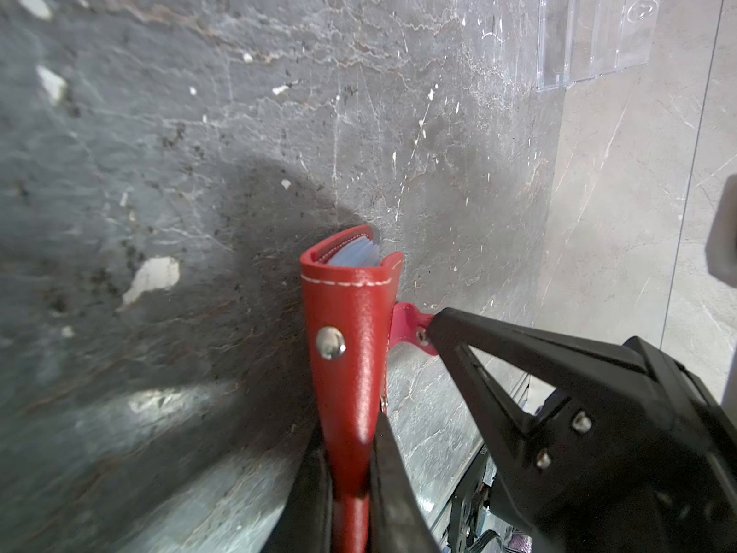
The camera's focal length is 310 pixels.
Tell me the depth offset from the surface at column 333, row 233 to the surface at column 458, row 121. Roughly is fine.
Roughly 8 cm.
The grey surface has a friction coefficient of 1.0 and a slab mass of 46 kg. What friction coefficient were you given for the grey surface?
1.0
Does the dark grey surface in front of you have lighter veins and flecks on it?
Yes, it has pale veins and whitish flecks across it.
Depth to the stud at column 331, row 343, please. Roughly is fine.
Roughly 7 cm.
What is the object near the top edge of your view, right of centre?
It is a clear plastic piece with raised ridges, like part of a tray or container.
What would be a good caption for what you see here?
Red stitched holder in a black gripper
